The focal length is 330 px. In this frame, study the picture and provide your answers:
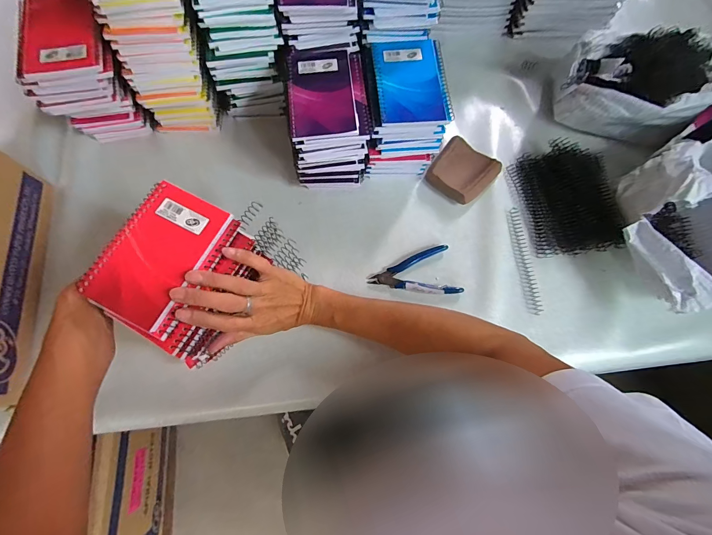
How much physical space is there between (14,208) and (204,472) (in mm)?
1115

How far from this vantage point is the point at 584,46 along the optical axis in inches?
18.88

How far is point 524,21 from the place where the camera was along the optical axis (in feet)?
1.827

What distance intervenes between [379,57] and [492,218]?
0.273 metres

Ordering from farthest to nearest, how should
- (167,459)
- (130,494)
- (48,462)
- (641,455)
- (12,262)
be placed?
1. (167,459)
2. (130,494)
3. (12,262)
4. (48,462)
5. (641,455)

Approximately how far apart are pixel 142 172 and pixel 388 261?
402 millimetres

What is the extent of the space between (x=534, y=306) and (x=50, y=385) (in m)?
0.531

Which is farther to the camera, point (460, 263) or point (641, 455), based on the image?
point (460, 263)

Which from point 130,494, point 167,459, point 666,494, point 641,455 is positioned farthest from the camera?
point 167,459

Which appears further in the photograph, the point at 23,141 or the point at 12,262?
the point at 23,141

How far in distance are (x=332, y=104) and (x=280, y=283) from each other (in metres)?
0.231

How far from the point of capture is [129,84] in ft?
1.396

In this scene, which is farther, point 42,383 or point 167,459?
point 167,459

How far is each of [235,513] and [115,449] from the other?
0.618 metres

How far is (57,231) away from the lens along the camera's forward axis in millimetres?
456

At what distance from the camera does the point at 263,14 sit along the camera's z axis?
39.0 cm

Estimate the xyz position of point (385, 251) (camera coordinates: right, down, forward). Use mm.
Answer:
(42, -23, 472)

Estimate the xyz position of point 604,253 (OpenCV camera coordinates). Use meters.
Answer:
(0.359, -0.020, 0.473)

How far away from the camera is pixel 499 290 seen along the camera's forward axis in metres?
0.458

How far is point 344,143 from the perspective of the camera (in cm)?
40.7

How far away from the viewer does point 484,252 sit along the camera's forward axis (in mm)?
472

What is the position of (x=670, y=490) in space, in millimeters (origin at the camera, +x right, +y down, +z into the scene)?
(175, 124, 182)

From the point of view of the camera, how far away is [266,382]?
1.369 ft
